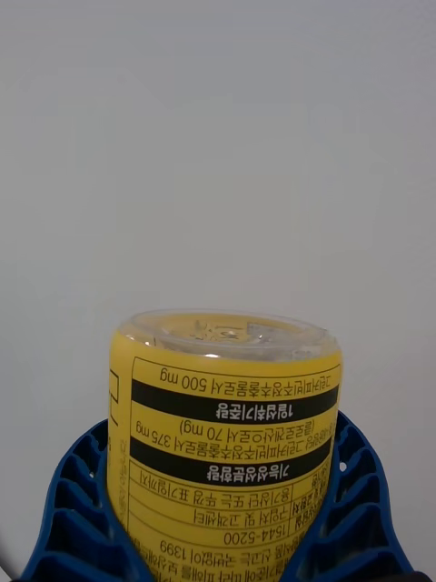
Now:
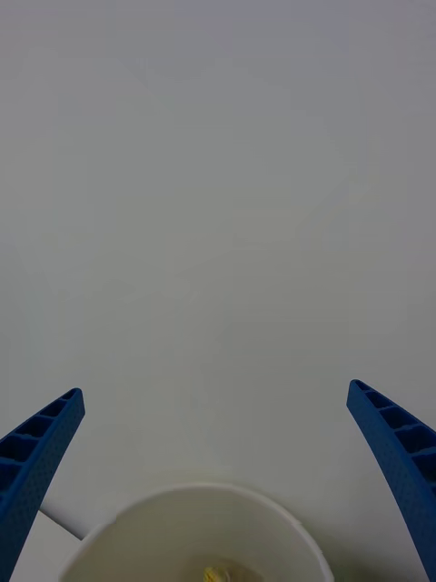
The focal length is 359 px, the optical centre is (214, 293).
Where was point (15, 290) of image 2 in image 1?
[20, 337]
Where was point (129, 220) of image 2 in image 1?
[160, 272]
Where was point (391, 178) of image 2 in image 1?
out of view
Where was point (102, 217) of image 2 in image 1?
[127, 266]
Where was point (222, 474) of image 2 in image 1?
out of view
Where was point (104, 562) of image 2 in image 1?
out of view
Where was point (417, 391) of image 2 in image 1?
out of view
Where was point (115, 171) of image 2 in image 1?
[149, 214]
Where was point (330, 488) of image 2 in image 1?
out of view
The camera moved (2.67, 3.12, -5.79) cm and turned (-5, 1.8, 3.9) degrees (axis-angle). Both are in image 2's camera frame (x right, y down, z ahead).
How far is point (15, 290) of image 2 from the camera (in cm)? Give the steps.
In image 1: (20, 337)
Lens distortion: small
Without the rotation = (20, 337) rotated by (5, -1.8, -3.9) degrees = (9, 320)
Parallax in y = 320 − 290 = 30 px
Pixels from centre = 320 − 293 = 27 px
Depth = (focal length × move down − pixels from centre × move ahead) / parallax = (359 × 3.12 − 27 × (-5.79)) / 30 = (1120.08 − (-156.33)) / 30 = 1276.41 / 30 = 42.5 cm
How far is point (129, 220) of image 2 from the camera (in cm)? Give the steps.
In image 1: (160, 272)
Lens distortion: small
Without the rotation = (160, 272) rotated by (5, -1.8, -3.9) degrees = (145, 244)
Parallax in y = 244 − 220 = 24 px
Pixels from centre = 244 − 293 = -49 px
Depth = (focal length × move down − pixels from centre × move ahead) / parallax = (359 × 3.12 − (-49) × (-5.79)) / 24 = (1120.08 − 283.71) / 24 = 836.37 / 24 = 34.8 cm
